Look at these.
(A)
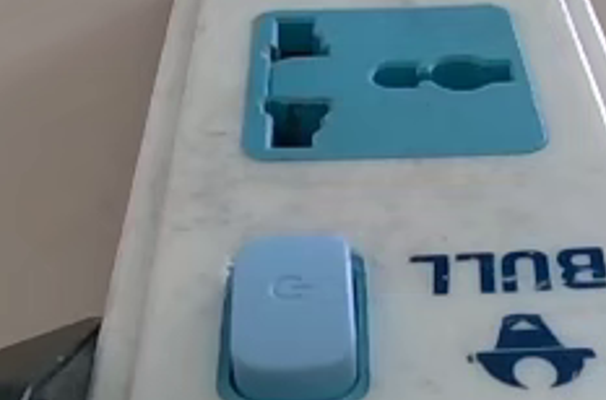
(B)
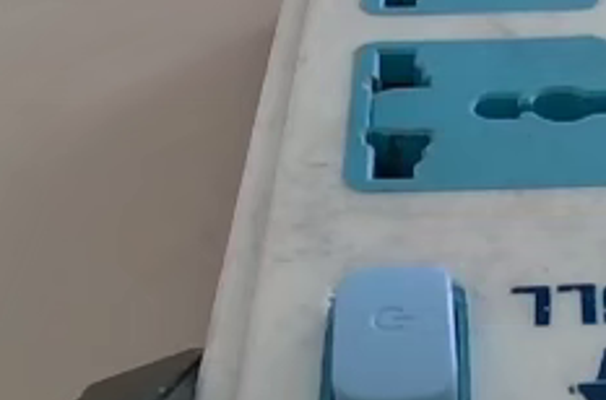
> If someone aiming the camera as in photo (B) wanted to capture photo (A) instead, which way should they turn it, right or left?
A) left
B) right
B
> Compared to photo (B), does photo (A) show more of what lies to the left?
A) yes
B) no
B
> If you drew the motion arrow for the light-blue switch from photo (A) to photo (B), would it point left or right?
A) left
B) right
B
